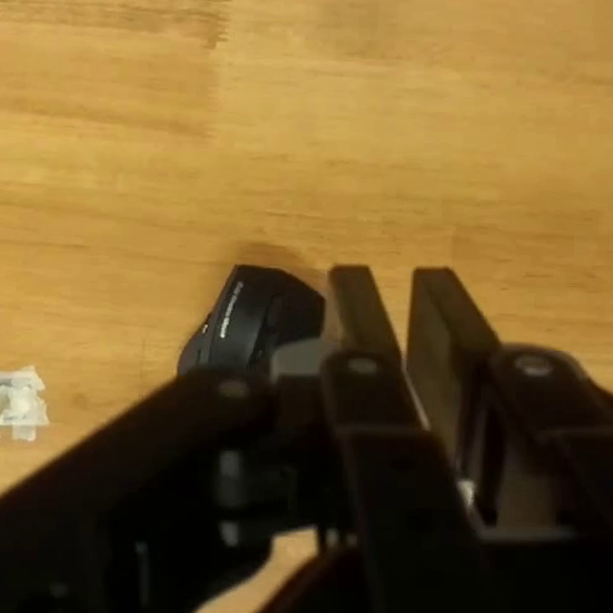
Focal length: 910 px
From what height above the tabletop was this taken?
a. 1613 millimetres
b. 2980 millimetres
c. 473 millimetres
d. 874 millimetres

c

